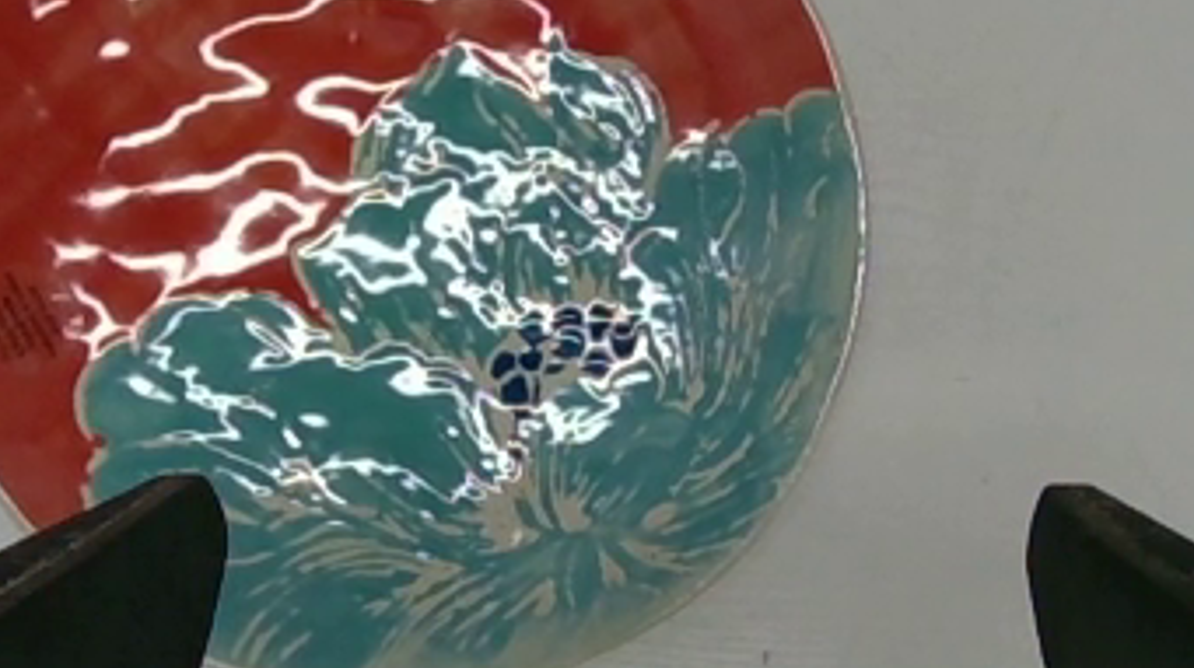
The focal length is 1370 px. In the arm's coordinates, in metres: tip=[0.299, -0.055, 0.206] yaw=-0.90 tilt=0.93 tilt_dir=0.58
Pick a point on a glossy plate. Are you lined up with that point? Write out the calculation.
Glossy plate: pixel (393, 208)
Where the gripper would land, going straight down: (567, 452)
Error right in the picture ≈ -0.042 m
Error up in the picture ≈ 0.058 m
Picture right, in the arm's axes = (cos(yaw), sin(yaw)) = (cos(-0.90), sin(-0.90)) = (0.622, -0.783)
Picture up, in the arm's axes = (-sin(yaw), cos(yaw)) = (0.783, 0.622)
Move = error right × picture right + error up × picture up = -0.042 × (0.622, -0.783) + 0.058 × (0.783, 0.622) = (0.019, 0.069) m
Target = tip + move = (0.299, -0.055) + (0.019, 0.069) = (0.318, 0.014) m
Length of the move = √(0.019² + 0.069²) = 0.072 m
Lined up (within 0.02 m)? 0.072 ≥ 0.02, so no
